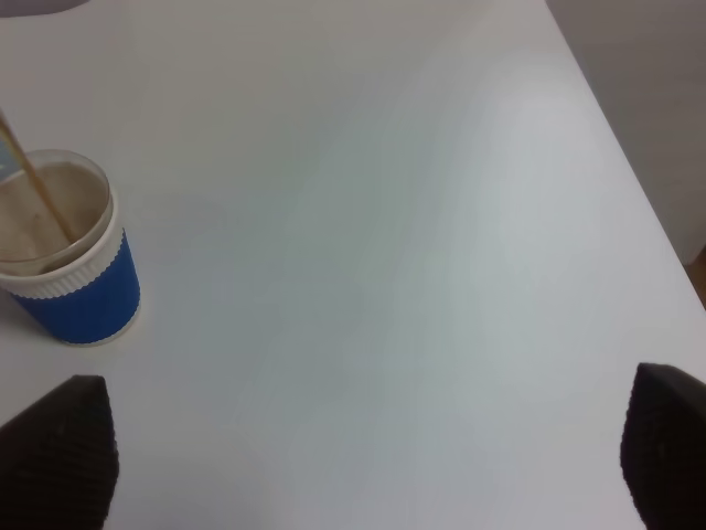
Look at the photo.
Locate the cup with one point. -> (67, 252)
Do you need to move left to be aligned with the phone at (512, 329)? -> not in view
